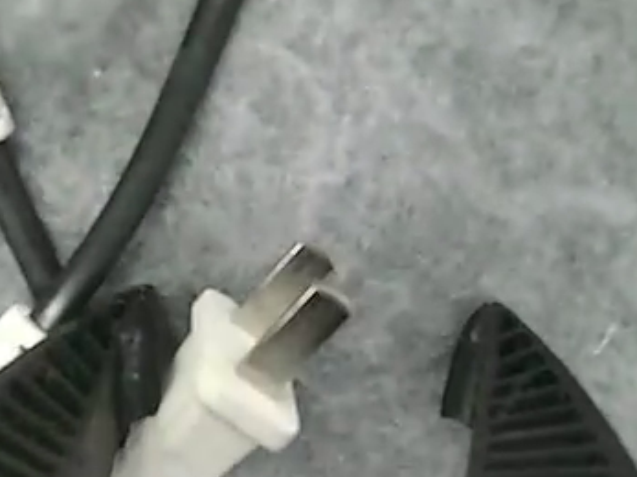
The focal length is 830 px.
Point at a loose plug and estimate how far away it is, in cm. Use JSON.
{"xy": [234, 400], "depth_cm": 10.0}
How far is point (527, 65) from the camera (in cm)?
11.1
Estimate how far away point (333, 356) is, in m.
0.119
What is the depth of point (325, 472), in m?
0.124
